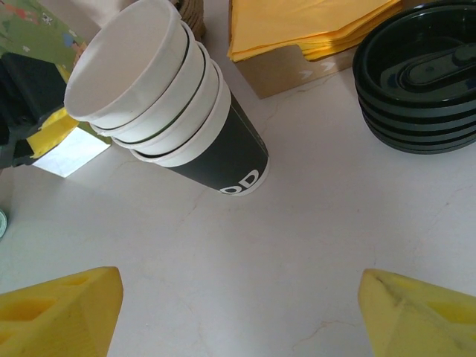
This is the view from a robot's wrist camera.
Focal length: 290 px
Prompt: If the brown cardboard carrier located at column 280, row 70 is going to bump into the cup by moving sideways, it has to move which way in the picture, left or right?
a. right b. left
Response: b

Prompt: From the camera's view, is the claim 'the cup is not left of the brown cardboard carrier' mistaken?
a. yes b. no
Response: a

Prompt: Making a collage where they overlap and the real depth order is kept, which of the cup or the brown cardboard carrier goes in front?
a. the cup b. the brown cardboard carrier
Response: a

